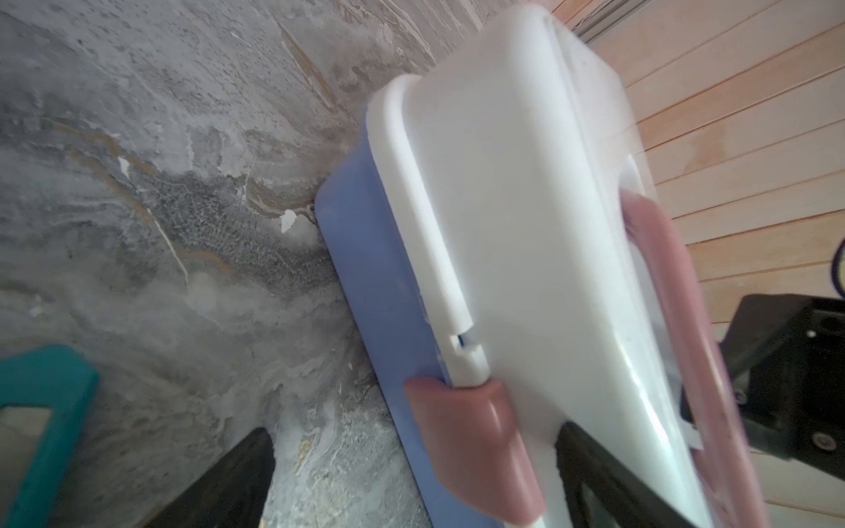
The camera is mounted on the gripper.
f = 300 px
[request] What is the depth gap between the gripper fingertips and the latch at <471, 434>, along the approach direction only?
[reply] 0.4 inches
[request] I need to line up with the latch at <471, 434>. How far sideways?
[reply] 0.8 inches to the right
